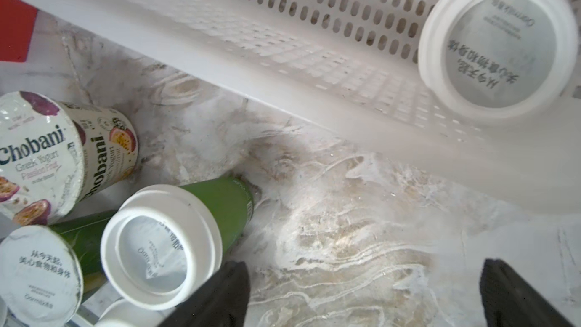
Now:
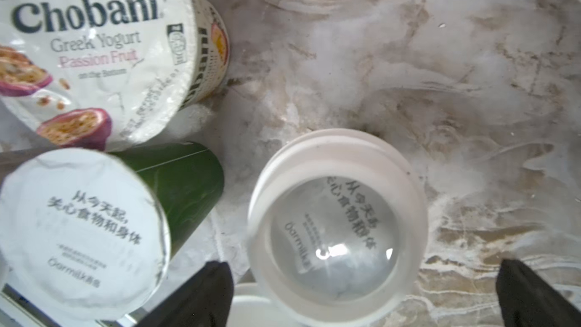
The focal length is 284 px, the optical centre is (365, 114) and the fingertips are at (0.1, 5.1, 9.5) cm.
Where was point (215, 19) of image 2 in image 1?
[117, 125]
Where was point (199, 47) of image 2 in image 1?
[90, 151]
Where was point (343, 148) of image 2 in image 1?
[146, 198]
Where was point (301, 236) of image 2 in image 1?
[149, 255]
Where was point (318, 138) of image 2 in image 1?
[140, 193]
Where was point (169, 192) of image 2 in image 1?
[86, 242]
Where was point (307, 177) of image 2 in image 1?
[127, 220]
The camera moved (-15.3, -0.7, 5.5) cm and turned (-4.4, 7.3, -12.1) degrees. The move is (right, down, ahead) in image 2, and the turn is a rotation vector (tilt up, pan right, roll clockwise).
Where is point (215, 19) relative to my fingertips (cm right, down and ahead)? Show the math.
In image 1: (117, 125)
Lens distortion: small
With the camera's turn undone = (117, 125) rotated by (4.4, -7.3, 12.1) degrees = (49, 39)
Shift in x = 49 − 215 = -166 px
Pixels from centre = 49 − 365 = -316 px
Depth = (focal length × move right − pixels from centre × move ahead) ÷ shift = (284 × (-15.3) − (-316) × 5.5) ÷ (-166) = (-4345.2 − (-1738)) ÷ (-166) = -2607.2 ÷ (-166) = 15.7 cm
Right of the camera ≈ -8.4 cm
Down from the camera ≈ -4.9 cm
From the fingertips = (right, down, depth) − fingertips = (-8.4, -4.9, 15.7) − (0.1, 5.1, 9.5) = (-8.5, -10.0, 6.2) cm
Between the fingers? no
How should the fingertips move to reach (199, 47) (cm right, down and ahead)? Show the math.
In image 1: (90, 151)
Lens distortion: small
With the camera's turn undone = (90, 151) rotated by (4.4, -7.3, 12.1) degrees = (10, 62)
Shift in x = 10 − 199 = -189 px
Pixels from centre = 10 − 365 = -355 px
Depth = (focal length × move right − pixels from centre × move ahead) ÷ shift = (284 × (-15.3) − (-355) × 5.5) ÷ (-189) = (-4345.2 − (-1952.5)) ÷ (-189) = -2392.7 ÷ (-189) = 12.7 cm
Right of the camera ≈ -7.5 cm
Down from the camera ≈ -2.8 cm
From the fingertips = (right, down, depth) − fingertips = (-7.5, -2.8, 12.7) − (0.1, 5.1, 9.5) = (-7.6, -7.9, 3.2) cm
Between the fingers? no
